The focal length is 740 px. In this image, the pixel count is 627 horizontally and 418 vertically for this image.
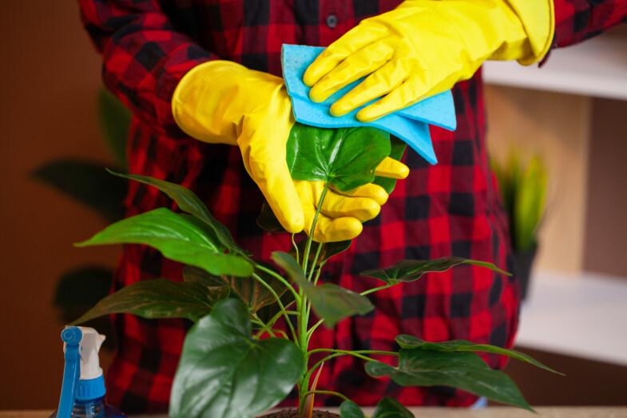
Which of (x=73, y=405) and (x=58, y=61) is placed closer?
(x=73, y=405)

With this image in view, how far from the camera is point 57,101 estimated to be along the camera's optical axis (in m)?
1.71

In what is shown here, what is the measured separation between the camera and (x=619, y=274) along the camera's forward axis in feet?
5.61

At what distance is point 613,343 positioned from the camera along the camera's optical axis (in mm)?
1368

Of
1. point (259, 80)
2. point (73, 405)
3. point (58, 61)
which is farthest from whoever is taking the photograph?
point (58, 61)

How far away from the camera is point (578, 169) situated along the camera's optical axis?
1709mm

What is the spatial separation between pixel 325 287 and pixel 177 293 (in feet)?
0.41

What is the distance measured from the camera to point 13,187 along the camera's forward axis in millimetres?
1722

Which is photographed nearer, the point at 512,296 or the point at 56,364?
the point at 512,296

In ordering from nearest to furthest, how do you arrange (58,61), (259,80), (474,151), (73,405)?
(73,405) < (259,80) < (474,151) < (58,61)

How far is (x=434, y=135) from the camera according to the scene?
93 cm

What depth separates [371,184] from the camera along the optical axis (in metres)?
0.66

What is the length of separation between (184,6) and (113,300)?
53 centimetres

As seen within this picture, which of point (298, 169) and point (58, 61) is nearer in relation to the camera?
point (298, 169)

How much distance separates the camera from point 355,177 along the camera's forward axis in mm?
581

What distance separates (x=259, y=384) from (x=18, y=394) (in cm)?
157

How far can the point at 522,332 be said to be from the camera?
1421mm

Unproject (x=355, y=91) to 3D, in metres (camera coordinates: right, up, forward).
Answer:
(0.04, 0.11, 0.71)

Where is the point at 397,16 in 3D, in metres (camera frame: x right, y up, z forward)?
(0.09, 0.21, 0.79)

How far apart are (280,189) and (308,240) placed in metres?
0.09

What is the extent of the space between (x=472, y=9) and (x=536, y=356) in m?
1.10

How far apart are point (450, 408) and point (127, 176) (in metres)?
0.54

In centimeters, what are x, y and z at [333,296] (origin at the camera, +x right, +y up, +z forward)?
(1, -5, 45)
